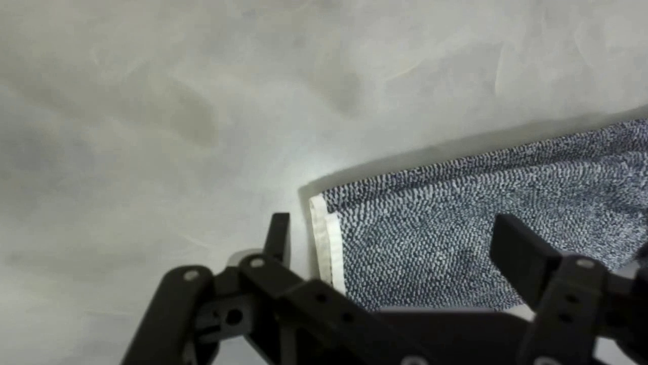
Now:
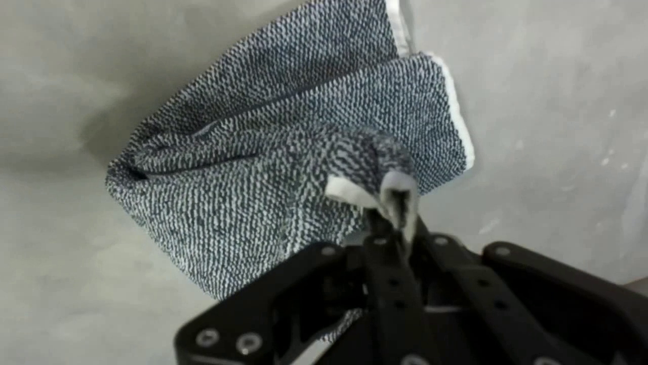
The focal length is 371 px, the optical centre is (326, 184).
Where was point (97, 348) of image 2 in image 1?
out of view
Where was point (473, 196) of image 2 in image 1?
out of view
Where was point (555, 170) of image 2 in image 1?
out of view
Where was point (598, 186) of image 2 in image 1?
out of view
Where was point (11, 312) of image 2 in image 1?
out of view
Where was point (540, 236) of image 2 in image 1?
out of view
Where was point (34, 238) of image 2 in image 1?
out of view
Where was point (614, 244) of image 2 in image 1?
out of view
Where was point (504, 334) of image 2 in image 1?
on the gripper
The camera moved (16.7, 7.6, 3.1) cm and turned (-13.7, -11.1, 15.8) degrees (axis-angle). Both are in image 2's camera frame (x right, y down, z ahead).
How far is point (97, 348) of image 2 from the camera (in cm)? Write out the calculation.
Same point in image 1: out of view, so can't triangulate
Depth ≈ 33.7 cm
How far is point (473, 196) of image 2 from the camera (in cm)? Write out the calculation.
Same point in image 1: out of view, so can't triangulate
Depth ≈ 35.4 cm
